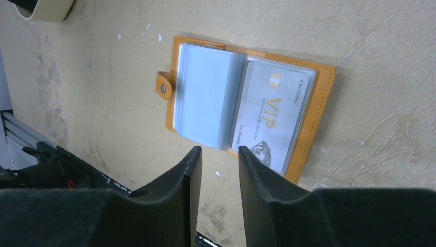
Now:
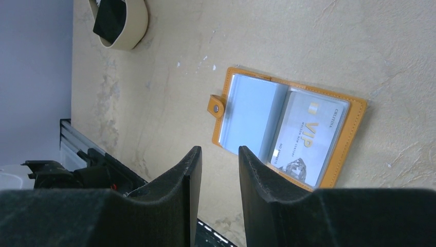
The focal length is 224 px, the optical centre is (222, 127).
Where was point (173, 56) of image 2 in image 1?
[111, 26]
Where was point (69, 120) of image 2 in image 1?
[11, 111]
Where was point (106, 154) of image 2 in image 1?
[58, 147]
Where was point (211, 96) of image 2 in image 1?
[158, 73]
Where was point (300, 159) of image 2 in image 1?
[263, 142]
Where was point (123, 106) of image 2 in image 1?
[66, 92]
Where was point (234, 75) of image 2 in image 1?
[181, 45]
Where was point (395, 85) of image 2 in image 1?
[369, 46]
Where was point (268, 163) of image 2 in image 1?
[230, 148]
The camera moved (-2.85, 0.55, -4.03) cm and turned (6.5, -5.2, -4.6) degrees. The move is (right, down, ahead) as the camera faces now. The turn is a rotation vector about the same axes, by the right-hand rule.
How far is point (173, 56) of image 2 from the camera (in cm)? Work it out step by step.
Match in image 1: (111, 26)
Lens distortion: small
Corrected for the turn = (111, 26) rotated by (-6.5, 5.2, 4.6) degrees = (146, 51)
Disparity in x = 146 - 173 = -27 px
Pixels from centre = 146 - 222 = -76 px
Depth = (focal length * move right - pixels from centre * move ahead) / disparity = (224 * (-2.85) - (-76) * (-4.03)) / (-27) = (-638.4 - 306.28) / (-27) = -944.68 / (-27) = 35.0 cm
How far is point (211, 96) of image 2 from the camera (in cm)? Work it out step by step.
Match in image 1: (158, 73)
Lens distortion: small
Corrected for the turn = (158, 73) rotated by (-6.5, 5.2, 4.6) degrees = (184, 96)
Disparity in x = 184 - 211 = -27 px
Pixels from centre = 184 - 222 = -38 px
Depth = (focal length * move right - pixels from centre * move ahead) / disparity = (224 * (-2.85) - (-38) * (-4.03)) / (-27) = (-638.4 - 153.14) / (-27) = -791.54 / (-27) = 29.3 cm
